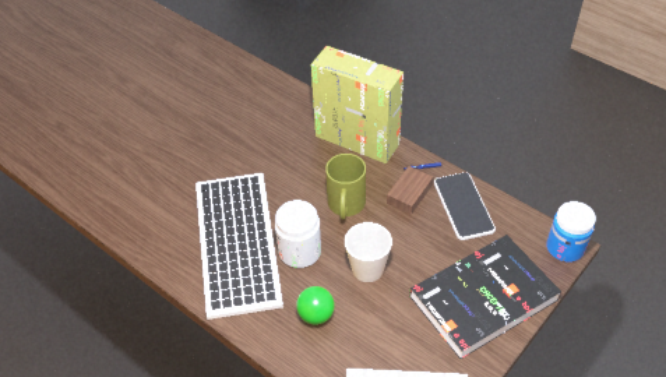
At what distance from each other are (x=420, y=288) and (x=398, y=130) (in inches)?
13.78

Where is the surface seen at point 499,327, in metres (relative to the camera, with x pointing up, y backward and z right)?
(-0.225, -1.259, 0.269)

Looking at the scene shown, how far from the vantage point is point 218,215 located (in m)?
1.44

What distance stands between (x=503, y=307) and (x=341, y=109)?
0.48m

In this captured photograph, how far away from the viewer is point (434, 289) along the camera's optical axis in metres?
1.31

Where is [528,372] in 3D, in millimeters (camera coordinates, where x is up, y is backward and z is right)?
(-467, -1978, 497)

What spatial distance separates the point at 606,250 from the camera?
2.21m

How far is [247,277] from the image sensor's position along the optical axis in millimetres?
1347

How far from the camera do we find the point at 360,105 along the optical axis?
4.735ft

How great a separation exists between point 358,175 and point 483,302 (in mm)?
335

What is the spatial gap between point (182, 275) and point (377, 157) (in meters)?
0.44

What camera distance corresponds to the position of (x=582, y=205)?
52.27 inches

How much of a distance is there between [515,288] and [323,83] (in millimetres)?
508

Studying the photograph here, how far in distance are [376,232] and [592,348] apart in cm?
96.4

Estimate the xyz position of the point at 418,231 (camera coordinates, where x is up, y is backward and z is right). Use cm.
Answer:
(-7.8, -142.2, 15.5)

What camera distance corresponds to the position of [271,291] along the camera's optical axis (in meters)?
1.33

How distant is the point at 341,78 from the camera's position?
4.656ft

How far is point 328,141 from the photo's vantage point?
61.82 inches
